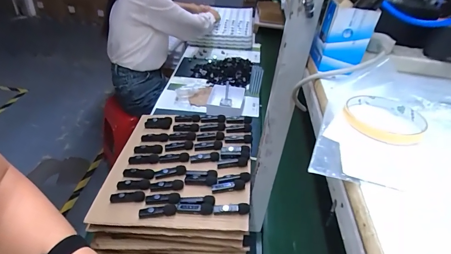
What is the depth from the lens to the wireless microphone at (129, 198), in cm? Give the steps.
Edge pixels: (109, 198), (145, 196)
Physical size across the view ≈ 6.8 cm
Apparent size = √((145 − 109)² + (198 − 196)²) = 36 px
Focal length ≈ 300 px
Depth = focal length × physical size / apparent size = 300 × 6.8 / 36 = 56.7 cm
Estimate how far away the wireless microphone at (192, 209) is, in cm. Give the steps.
Edge pixels: (176, 208), (213, 208)
Physical size across the view ≈ 6.8 cm
Apparent size = 213 − 176 = 37 px
Depth = focal length × physical size / apparent size = 300 × 6.8 / 37 = 55.1 cm
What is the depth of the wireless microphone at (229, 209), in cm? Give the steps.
Edge pixels: (213, 209), (250, 208)
Physical size across the view ≈ 6.7 cm
Apparent size = √((250 − 213)² + (209 − 208)²) = 37 px
Depth = focal length × physical size / apparent size = 300 × 6.7 / 37 = 54.3 cm
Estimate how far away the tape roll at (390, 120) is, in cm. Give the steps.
Edge pixels: (343, 107), (425, 131)
Physical size across the view ≈ 9.2 cm
Apparent size = √((425 − 343)² + (131 − 107)²) = 85 px
Depth = focal length × physical size / apparent size = 300 × 9.2 / 85 = 32.5 cm
